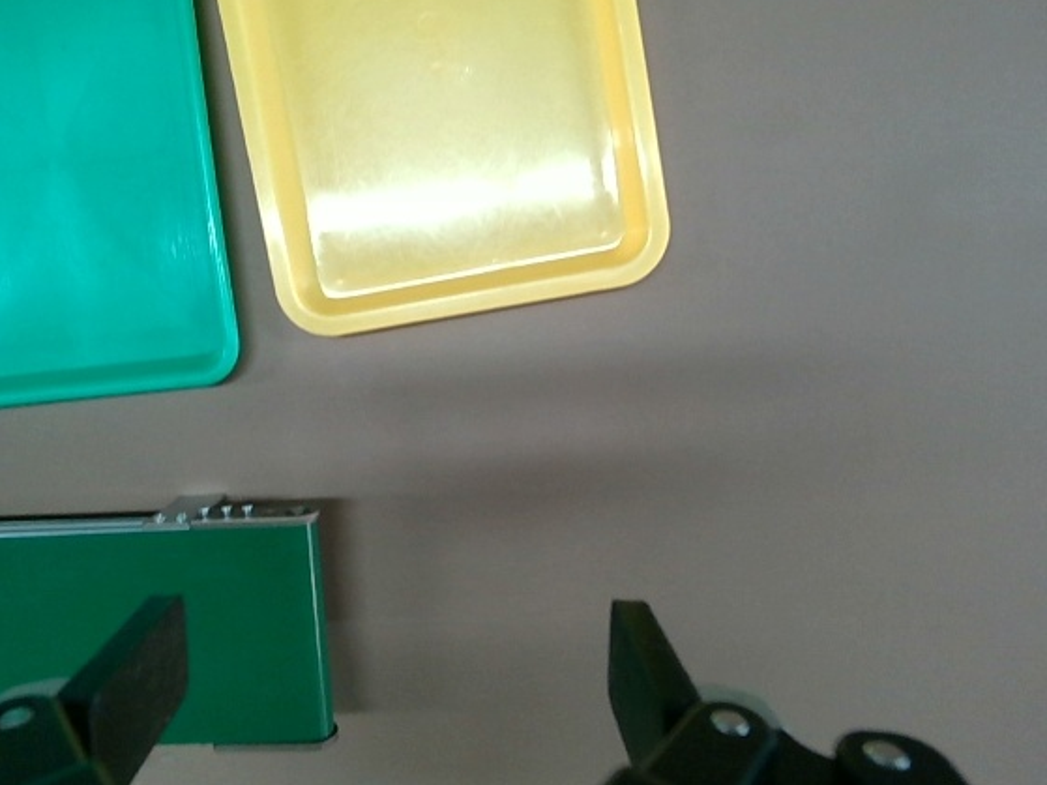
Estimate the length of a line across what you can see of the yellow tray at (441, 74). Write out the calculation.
Actual size ≈ 26.4 cm
Edges: (244, 121), (644, 61)
Size in the image = √((644 − 244)² + (121 − 61)²) = 404 px
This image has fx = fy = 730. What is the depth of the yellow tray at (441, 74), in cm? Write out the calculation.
Distance = focal length × actual size / size in the image = 730 × 26.4 / 404 = 47.7 cm
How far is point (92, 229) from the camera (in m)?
0.52
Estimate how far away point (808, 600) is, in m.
0.52
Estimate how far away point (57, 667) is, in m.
0.48
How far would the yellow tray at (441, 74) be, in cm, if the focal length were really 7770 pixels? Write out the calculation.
Distance = focal length × actual size / size in the image = 7770 × 26.4 / 404 = 507.7 cm
